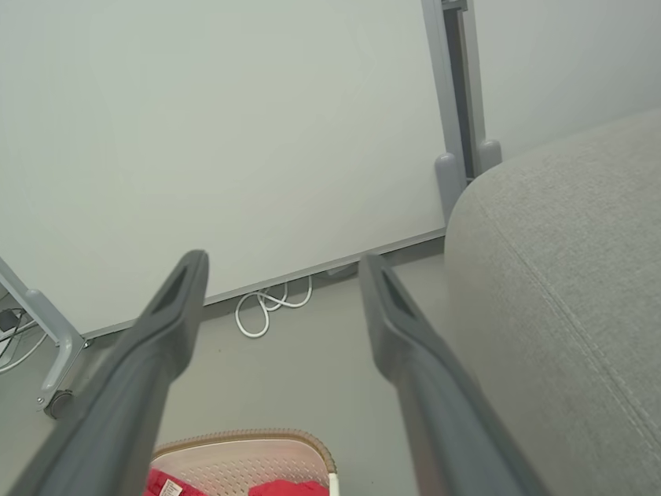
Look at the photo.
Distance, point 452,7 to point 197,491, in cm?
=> 83.5 cm.
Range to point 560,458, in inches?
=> 10.7 in.
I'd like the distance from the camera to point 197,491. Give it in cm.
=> 53.0 cm.
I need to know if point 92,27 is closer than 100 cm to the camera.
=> Yes.
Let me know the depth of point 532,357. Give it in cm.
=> 30.4 cm.
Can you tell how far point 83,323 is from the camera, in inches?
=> 35.4 in.
